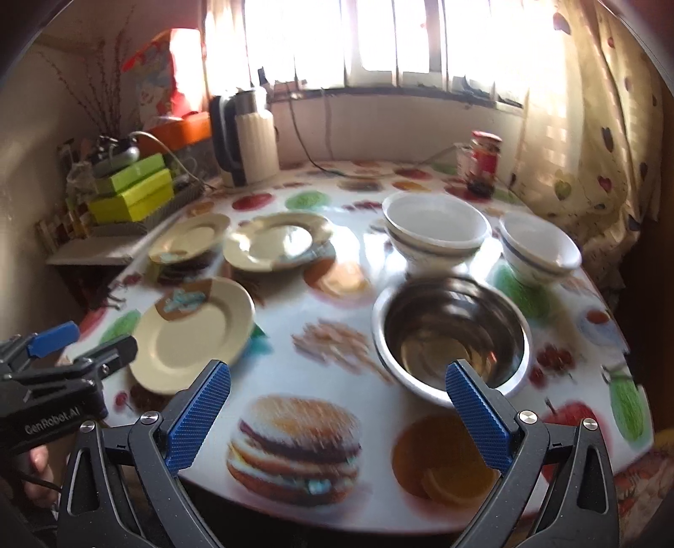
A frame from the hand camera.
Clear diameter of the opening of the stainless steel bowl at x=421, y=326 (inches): 4.5
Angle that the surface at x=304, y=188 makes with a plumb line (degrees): 90
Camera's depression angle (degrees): 38
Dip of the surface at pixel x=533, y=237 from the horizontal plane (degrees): 47
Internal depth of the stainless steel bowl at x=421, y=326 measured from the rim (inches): 1.5
